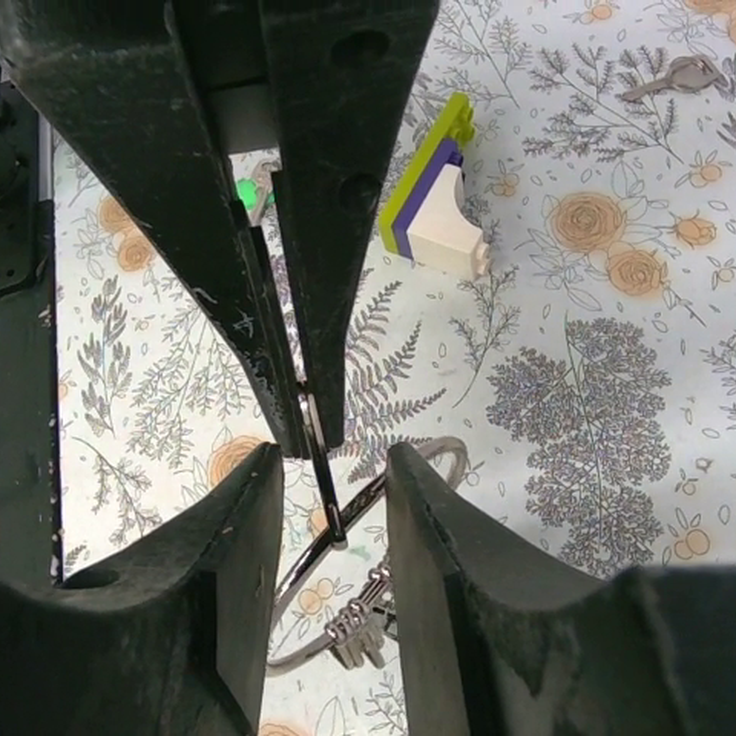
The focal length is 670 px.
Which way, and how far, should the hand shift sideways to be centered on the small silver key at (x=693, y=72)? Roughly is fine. Estimate: 21 cm right.
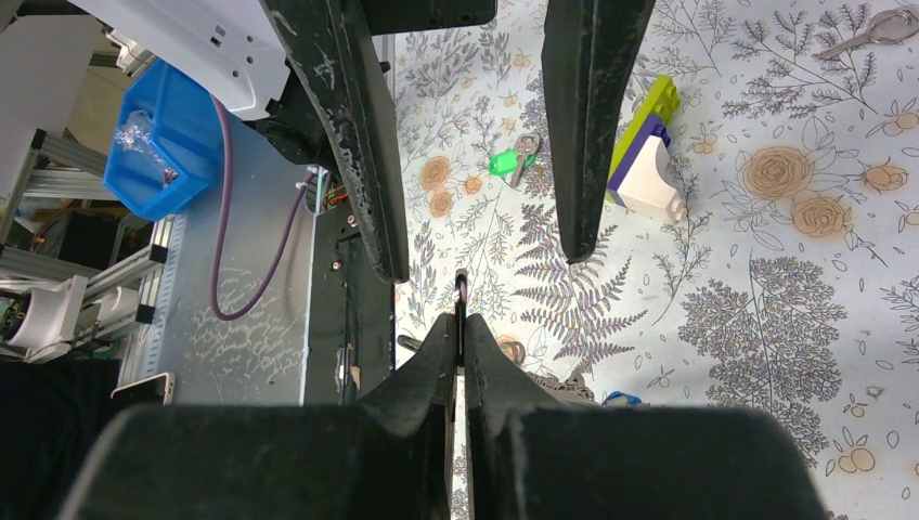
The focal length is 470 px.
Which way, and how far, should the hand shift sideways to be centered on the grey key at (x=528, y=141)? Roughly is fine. Estimate: 6 cm right.
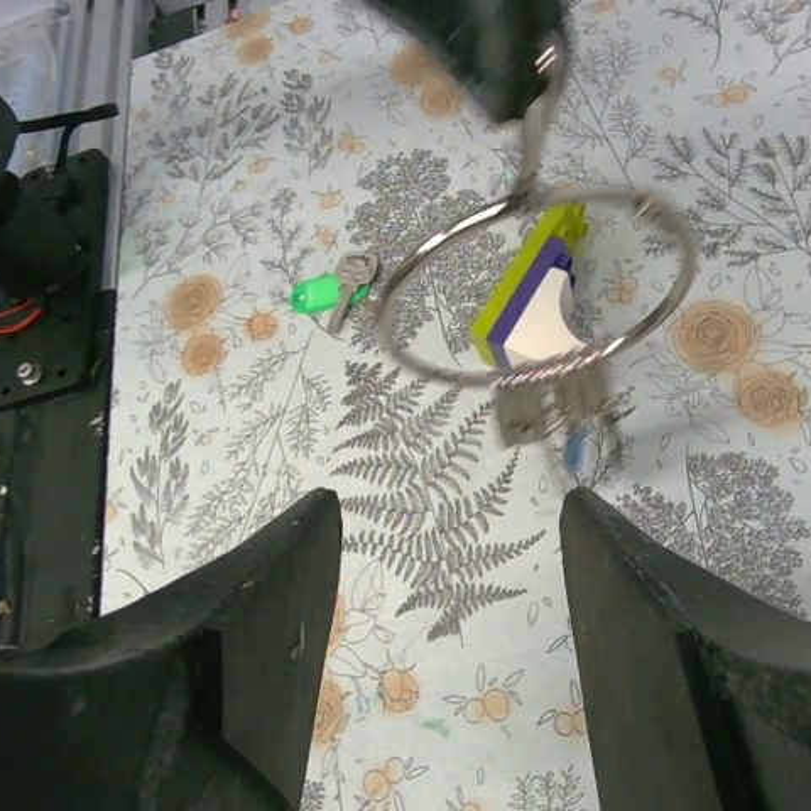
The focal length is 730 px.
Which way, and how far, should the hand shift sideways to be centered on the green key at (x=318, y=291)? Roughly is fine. Estimate: 8 cm left.
